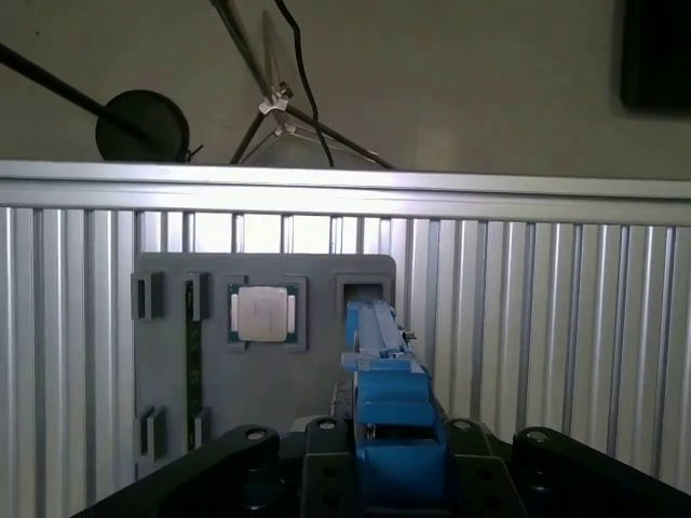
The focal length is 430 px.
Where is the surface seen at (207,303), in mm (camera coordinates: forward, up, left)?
(330, -30, 106)

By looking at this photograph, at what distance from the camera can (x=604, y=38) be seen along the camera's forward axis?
1186 millimetres

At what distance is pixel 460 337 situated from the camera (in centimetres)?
35.3

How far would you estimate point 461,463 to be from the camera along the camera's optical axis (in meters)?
0.094

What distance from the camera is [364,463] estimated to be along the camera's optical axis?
0.101 meters

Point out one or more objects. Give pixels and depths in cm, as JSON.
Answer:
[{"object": "small square silver chip", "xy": [262, 314], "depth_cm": 32.5}]

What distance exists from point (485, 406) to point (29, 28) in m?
1.420

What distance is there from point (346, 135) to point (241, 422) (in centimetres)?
94.6

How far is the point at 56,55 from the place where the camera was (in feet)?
3.661

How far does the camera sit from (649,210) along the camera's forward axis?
35.9 cm

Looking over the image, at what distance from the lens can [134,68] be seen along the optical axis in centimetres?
112.4

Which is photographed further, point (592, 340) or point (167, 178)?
point (592, 340)

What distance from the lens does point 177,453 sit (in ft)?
1.092

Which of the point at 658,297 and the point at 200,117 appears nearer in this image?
the point at 658,297

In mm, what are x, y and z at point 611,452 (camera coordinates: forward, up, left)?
(360, -160, -227)

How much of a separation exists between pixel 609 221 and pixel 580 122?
998 millimetres

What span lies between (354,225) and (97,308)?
8.48 inches

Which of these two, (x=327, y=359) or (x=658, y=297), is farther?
(x=658, y=297)
